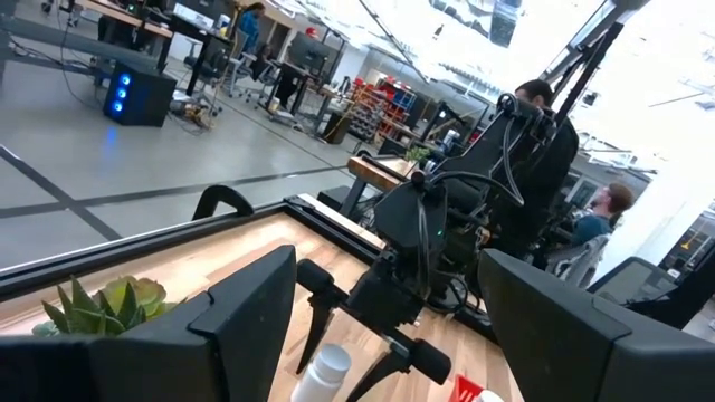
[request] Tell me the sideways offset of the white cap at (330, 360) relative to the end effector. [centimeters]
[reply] 4.0 left
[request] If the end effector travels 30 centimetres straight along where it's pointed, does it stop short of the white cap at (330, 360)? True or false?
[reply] False
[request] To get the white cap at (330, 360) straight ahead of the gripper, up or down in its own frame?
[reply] down
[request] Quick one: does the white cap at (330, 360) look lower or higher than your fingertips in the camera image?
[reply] Lower
